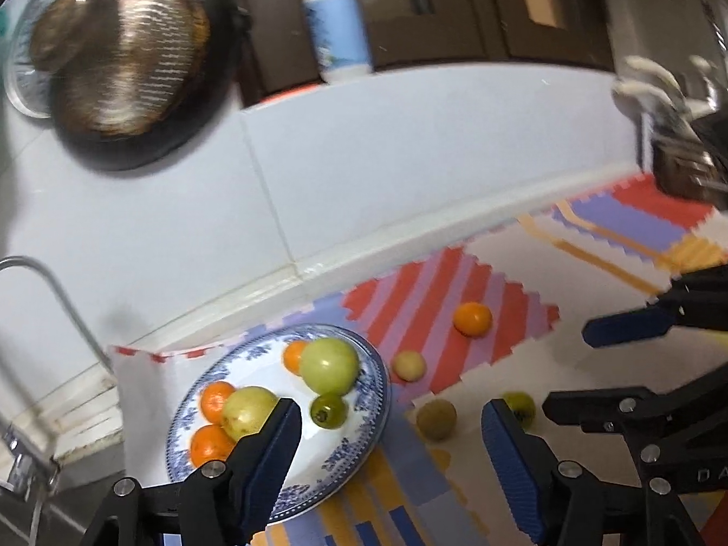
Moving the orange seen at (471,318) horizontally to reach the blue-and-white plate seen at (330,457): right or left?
left
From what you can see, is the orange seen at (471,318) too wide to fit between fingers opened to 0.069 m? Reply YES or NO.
NO
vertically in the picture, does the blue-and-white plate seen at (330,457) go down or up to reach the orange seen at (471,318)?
up
